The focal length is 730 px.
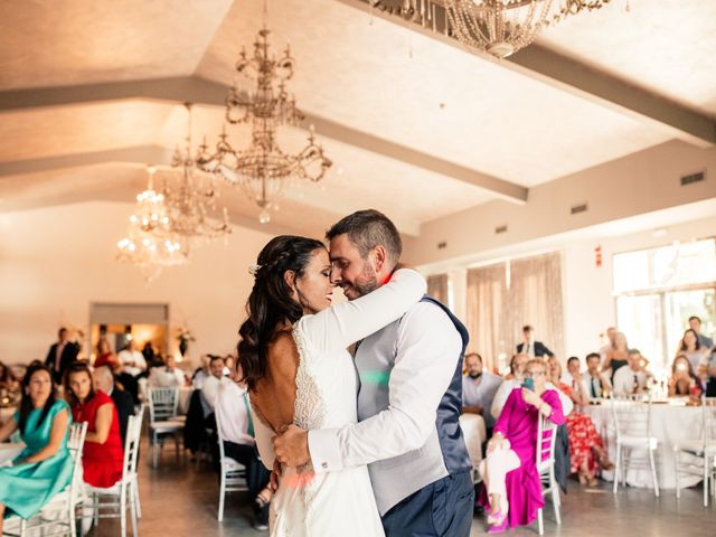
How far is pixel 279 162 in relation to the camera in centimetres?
691

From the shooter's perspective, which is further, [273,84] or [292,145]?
[292,145]

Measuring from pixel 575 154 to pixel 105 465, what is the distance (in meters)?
7.38

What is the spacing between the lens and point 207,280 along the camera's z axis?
17703 millimetres

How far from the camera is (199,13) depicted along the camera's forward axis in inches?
303

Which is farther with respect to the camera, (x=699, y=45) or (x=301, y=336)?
(x=699, y=45)

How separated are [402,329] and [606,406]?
633cm

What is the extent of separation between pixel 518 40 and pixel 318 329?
272 centimetres

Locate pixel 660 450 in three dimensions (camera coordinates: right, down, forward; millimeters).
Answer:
(2907, 1746, 7023)

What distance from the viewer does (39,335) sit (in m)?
16.4

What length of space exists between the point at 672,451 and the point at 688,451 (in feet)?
0.88

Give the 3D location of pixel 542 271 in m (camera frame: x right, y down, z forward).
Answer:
(3.27, 0.05, 13.00)

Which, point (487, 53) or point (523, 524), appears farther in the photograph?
point (523, 524)

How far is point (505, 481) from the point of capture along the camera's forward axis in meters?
5.32

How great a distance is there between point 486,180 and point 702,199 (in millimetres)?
3482

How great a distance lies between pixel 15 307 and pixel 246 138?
7.88 metres

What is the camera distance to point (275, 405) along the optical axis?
6.01 ft

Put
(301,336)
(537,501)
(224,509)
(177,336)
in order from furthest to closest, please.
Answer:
(177,336) > (224,509) > (537,501) > (301,336)

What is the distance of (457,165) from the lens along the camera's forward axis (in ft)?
36.8

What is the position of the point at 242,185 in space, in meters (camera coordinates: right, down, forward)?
(-1.17, -0.84, 7.40)

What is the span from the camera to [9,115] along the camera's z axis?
8.73 meters

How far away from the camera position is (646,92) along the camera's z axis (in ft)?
26.0

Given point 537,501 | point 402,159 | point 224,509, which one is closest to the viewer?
point 537,501
